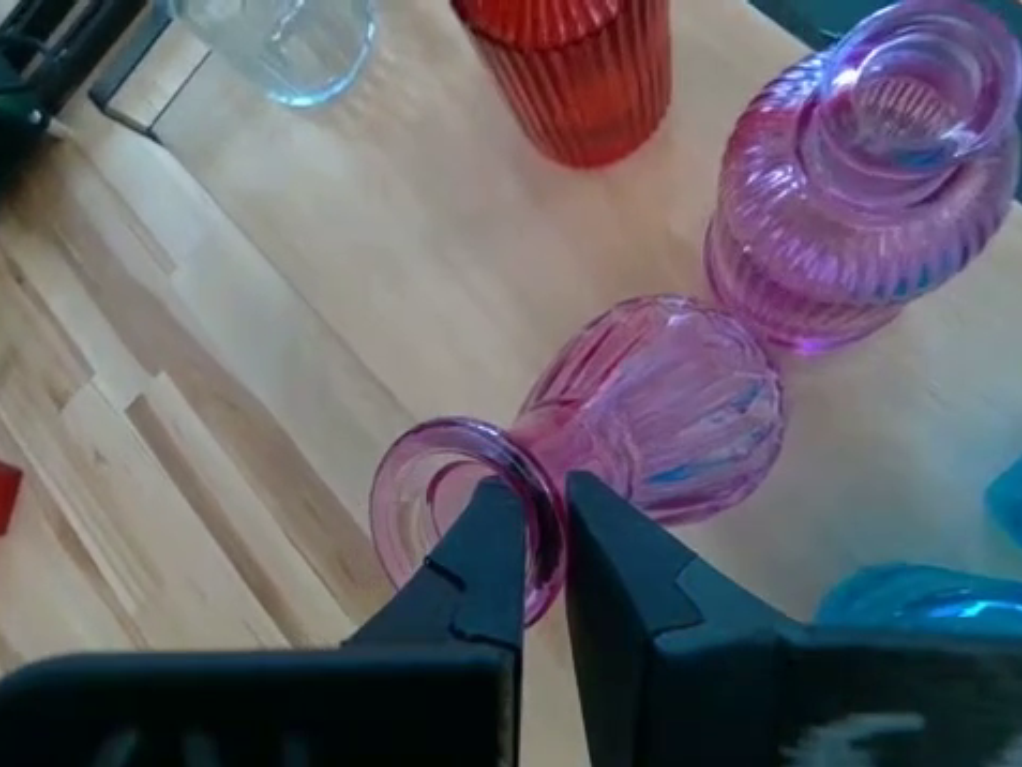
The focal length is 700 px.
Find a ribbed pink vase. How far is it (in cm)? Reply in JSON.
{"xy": [868, 181], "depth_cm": 14.1}
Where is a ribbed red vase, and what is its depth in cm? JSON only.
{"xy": [573, 52], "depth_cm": 18.0}
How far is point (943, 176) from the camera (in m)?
0.14
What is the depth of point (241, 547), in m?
0.46
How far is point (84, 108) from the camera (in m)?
0.52
